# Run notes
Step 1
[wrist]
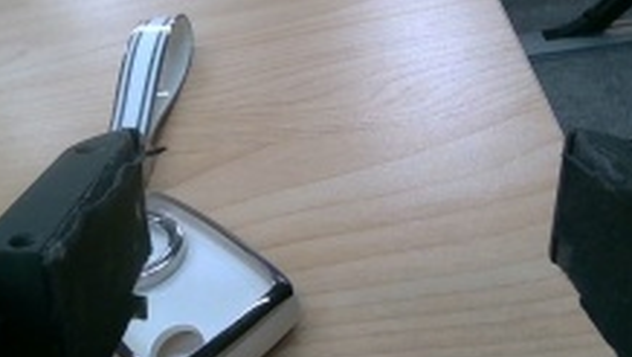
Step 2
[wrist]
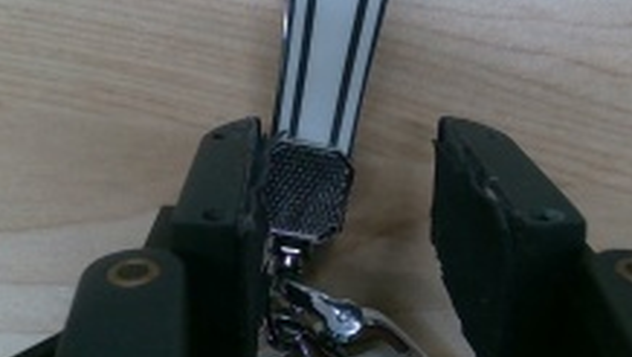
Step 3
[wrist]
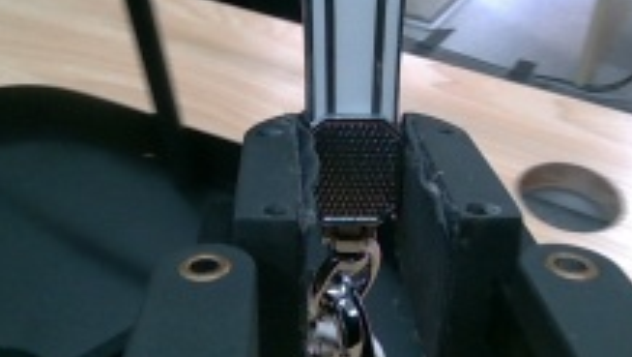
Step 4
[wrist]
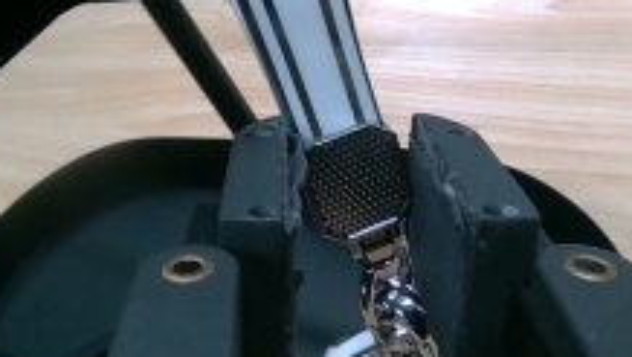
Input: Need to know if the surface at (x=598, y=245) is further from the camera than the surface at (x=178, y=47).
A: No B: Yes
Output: A: No
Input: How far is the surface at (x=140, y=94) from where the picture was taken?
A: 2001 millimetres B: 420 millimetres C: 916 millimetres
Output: B: 420 millimetres
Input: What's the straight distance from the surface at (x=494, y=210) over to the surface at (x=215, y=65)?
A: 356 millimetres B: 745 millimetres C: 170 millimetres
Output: C: 170 millimetres
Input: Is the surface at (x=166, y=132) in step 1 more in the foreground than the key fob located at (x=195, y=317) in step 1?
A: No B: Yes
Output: A: No
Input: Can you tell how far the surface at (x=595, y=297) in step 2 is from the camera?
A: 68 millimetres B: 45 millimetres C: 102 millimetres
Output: A: 68 millimetres
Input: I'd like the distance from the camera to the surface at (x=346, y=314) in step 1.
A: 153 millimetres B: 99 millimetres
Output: A: 153 millimetres
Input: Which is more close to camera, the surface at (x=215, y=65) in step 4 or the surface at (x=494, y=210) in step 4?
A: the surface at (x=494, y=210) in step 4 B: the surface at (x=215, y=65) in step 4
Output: A: the surface at (x=494, y=210) in step 4
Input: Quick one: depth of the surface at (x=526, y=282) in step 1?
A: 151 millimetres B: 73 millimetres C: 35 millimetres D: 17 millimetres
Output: A: 151 millimetres
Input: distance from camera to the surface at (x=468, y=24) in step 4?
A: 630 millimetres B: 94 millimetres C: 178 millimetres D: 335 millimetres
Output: D: 335 millimetres
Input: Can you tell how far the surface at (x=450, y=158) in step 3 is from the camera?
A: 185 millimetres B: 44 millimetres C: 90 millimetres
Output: C: 90 millimetres
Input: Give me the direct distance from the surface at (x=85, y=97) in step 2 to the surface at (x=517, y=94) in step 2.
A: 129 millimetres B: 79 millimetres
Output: B: 79 millimetres
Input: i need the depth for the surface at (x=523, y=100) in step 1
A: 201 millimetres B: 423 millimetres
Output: A: 201 millimetres
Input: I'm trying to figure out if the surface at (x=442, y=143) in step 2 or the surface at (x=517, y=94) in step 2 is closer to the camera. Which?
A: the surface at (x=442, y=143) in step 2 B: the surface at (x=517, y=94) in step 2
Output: A: the surface at (x=442, y=143) in step 2
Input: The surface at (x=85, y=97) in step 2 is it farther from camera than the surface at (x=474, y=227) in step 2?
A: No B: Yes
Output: B: Yes
